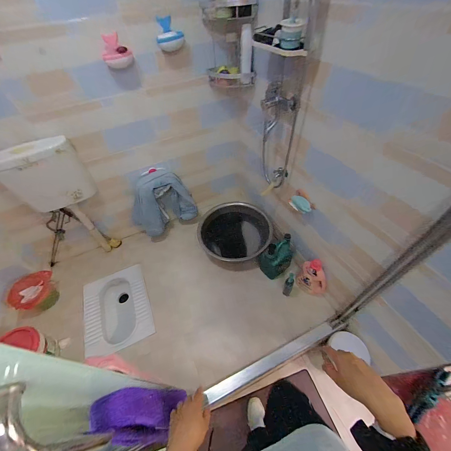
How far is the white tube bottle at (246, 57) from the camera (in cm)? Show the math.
Endpoints: (246, 24), (245, 83)
Physical size ≈ 31.3 cm
Apparent size = √((246 − 245)² + (83 − 24)²) = 59 px
Focal length ≈ 210 px
Depth = focal length × physical size / apparent size = 210 × 31.3 / 59 = 111.4 cm
